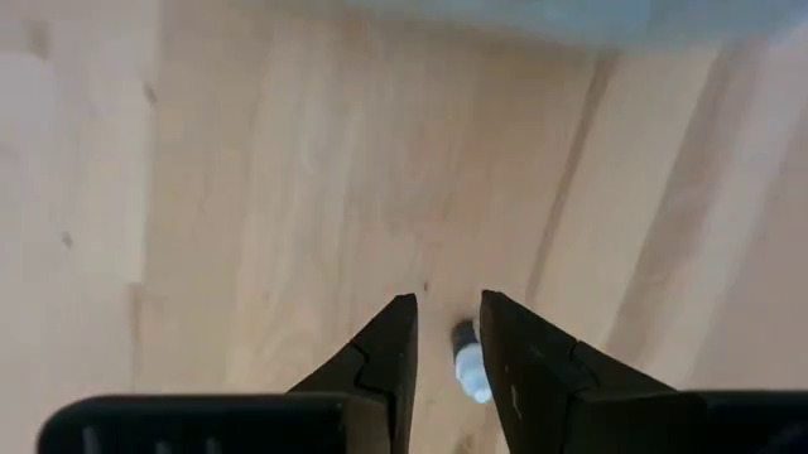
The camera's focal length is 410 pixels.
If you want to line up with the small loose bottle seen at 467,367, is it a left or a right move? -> right
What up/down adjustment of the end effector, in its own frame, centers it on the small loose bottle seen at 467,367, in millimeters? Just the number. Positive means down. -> 60
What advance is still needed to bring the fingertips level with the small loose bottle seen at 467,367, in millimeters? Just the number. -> 49
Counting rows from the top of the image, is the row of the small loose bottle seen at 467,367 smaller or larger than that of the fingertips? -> larger
